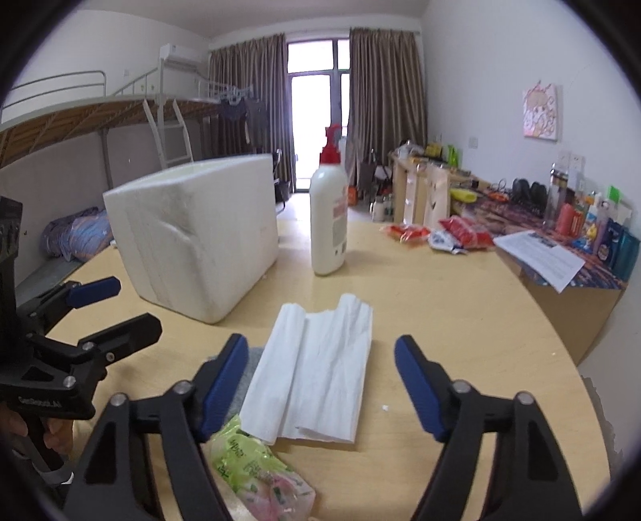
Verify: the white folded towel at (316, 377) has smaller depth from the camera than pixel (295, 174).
Yes.
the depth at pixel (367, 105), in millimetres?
Around 2815 millimetres.
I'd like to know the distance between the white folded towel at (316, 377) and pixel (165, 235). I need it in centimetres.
Roughly 18.8 centimetres in a straight line.
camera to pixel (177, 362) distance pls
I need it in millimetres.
That's 206 millimetres.
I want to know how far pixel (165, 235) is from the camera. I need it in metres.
Pixel (165, 235) sits about 0.203 metres away.
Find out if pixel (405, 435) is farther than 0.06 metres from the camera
Yes.
